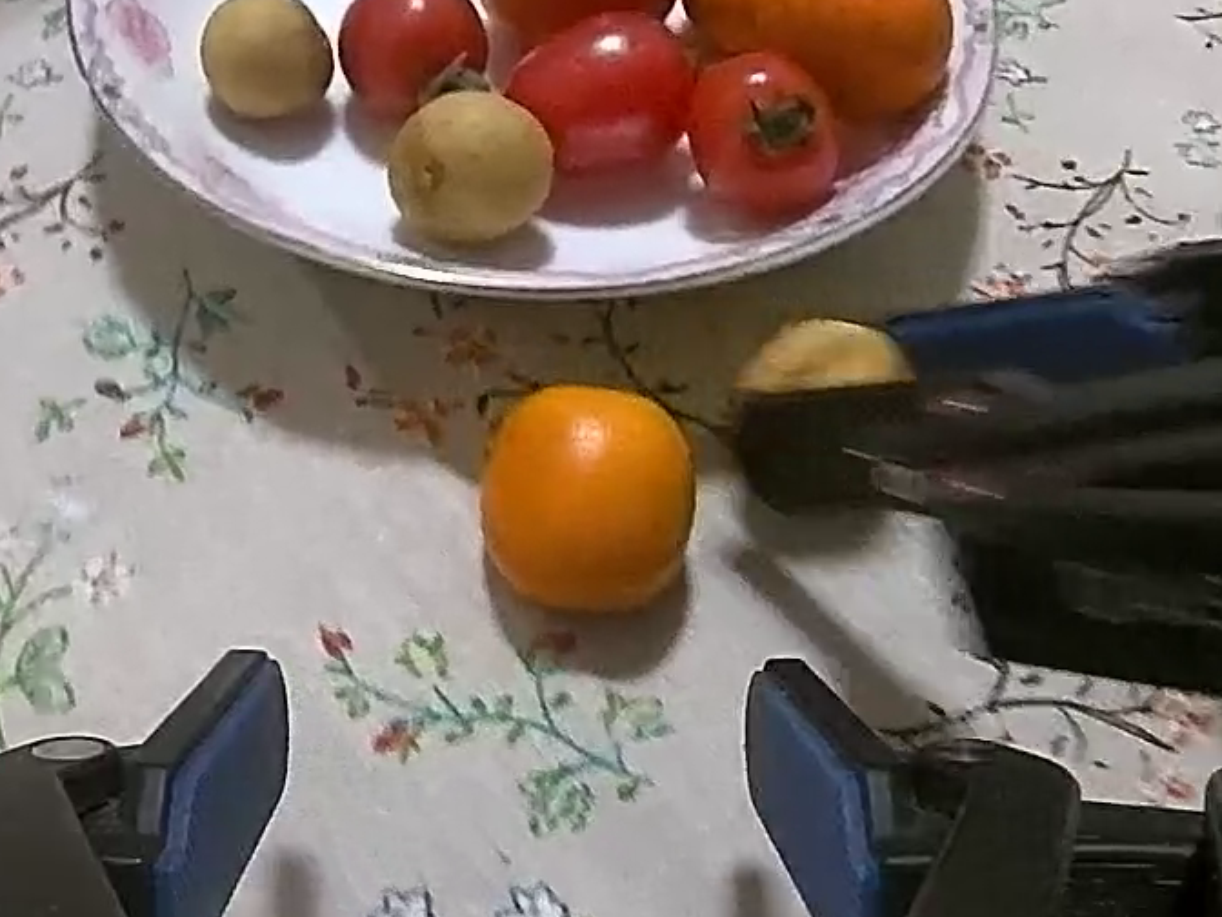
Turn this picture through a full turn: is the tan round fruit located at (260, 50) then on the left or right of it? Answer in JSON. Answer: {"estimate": "left"}
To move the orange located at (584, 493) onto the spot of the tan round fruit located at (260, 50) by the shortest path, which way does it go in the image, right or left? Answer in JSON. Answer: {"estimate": "left"}
